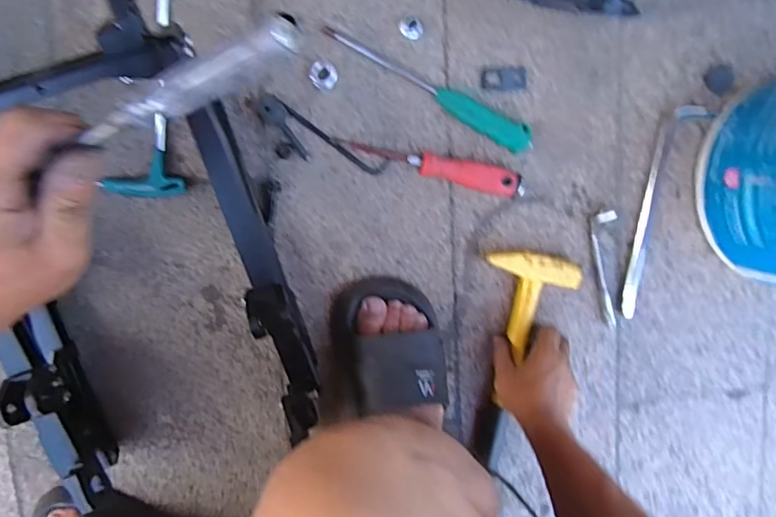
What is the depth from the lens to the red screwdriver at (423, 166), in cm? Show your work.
Opposite edges: (342, 142), (523, 188)
Actual span parallel to the image plane ≈ 20.3 cm
Span in pixels = √((523 - 342)² + (188 - 142)²) = 187 px
Focal length ≈ 520 px
Distance = focal length · actual span / span in pixels = 520 · 20.3 / 187 = 56.4 cm
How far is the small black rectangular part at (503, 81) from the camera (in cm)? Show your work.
Opposite edges: (479, 79), (527, 79)
Actual span parallel to the image plane ≈ 5.3 cm
Span in pixels = 527 - 479 = 48 px
Distance = focal length · actual span / span in pixels = 520 · 5.3 / 48 = 57.4 cm
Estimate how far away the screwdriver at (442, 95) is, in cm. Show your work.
Opposite edges: (320, 32), (531, 143)
Actual span parallel to the image plane ≈ 25.3 cm
Span in pixels = √((531 - 320)² + (143 - 32)²) = 238 px
Distance = focal length · actual span / span in pixels = 520 · 25.3 / 238 = 55.3 cm
